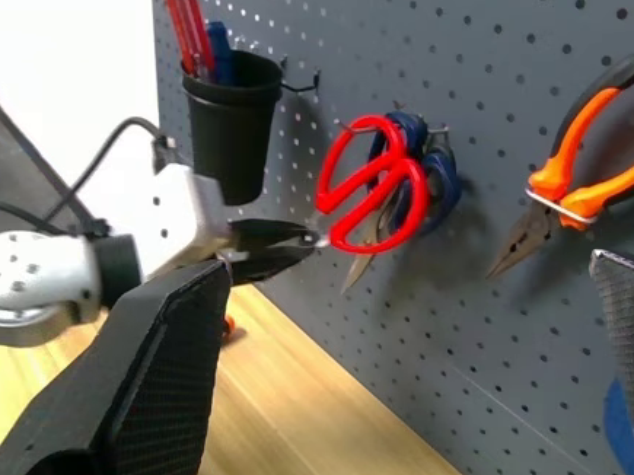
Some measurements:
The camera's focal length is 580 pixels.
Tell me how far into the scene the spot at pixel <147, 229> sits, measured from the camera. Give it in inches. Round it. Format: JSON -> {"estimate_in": 14}
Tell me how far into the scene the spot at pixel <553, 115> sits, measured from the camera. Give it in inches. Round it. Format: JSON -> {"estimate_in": 13}
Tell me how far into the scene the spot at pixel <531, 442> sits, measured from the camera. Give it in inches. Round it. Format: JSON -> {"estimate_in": 17}
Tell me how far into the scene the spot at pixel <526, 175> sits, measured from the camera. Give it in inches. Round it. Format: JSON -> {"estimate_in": 14}
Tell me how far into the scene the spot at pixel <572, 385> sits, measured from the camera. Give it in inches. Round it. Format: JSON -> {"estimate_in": 15}
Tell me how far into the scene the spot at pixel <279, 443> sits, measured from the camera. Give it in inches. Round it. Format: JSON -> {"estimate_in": 20}
